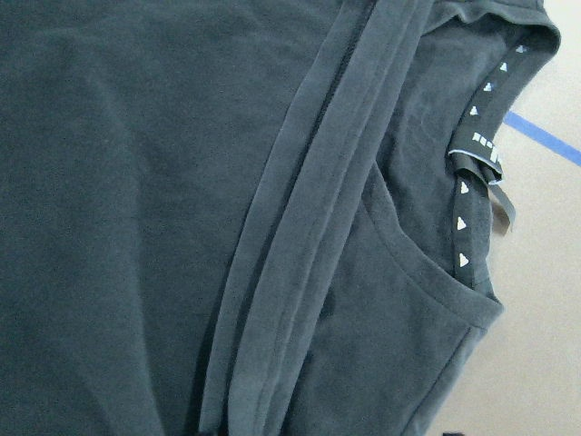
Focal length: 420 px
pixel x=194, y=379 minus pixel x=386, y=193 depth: -37mm.
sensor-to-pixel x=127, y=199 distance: 188mm.
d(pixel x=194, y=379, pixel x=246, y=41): 169mm.
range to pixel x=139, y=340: 178mm.
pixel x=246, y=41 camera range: 221mm.
